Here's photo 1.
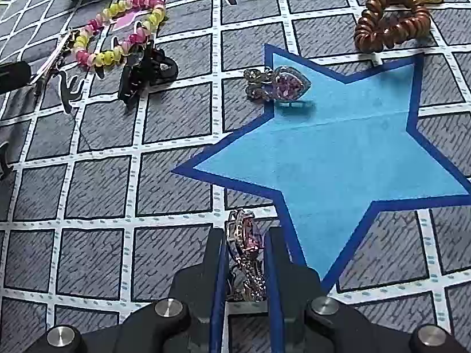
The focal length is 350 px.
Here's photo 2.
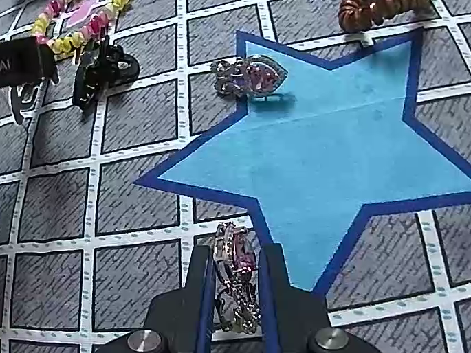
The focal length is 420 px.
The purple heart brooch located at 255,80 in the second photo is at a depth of 17 centimeters.
